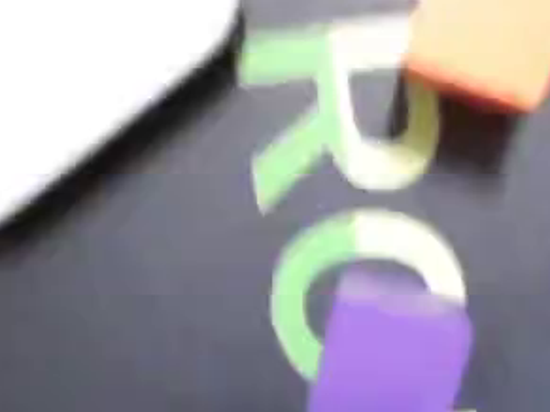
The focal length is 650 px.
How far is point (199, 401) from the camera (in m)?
0.140
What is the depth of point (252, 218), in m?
0.133
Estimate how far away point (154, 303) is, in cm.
13.6
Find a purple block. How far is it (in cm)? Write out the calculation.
Location: (397, 343)
Endpoints: (323, 346), (459, 380)
Apparent size = sqrt((459 - 323)**2 + (380 - 346)**2) = 140 px
Actual size ~ 2.4 cm
Depth = focal length * actual size / apparent size = 650 * 2.4 / 140 = 11.1 cm
